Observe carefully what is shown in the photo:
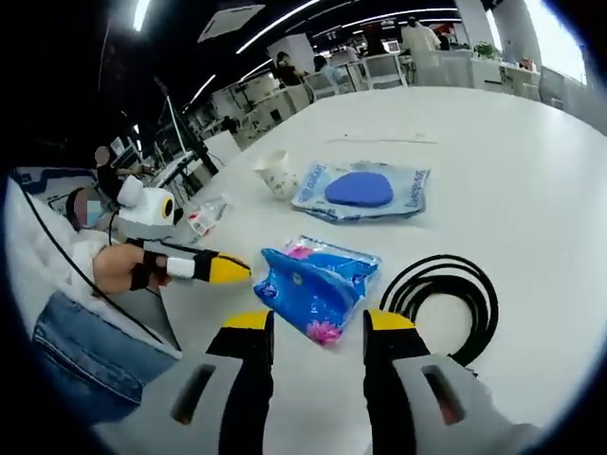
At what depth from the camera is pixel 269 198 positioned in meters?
0.409

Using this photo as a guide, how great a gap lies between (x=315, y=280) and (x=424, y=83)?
1574 millimetres

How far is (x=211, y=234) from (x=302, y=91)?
3.628 metres

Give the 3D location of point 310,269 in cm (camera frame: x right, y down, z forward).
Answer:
(-0.5, 5.2, 20.9)

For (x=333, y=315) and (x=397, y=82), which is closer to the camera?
(x=333, y=315)

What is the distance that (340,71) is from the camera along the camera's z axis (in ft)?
8.460

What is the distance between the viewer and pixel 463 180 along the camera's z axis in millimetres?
240

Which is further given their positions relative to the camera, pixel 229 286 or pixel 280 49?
pixel 280 49

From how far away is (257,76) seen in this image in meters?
4.286

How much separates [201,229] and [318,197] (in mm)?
275

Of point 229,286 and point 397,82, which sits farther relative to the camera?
point 397,82

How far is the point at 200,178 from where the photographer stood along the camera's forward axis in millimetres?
1854

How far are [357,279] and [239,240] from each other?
0.237 meters

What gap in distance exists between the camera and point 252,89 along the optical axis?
4.424 metres

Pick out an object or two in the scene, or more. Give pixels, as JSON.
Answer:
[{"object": "black cable", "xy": [446, 295]}]

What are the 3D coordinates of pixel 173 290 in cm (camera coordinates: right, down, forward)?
(-29.9, 14.8, 32.5)

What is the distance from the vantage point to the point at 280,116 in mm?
4225

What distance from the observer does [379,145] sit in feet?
1.306
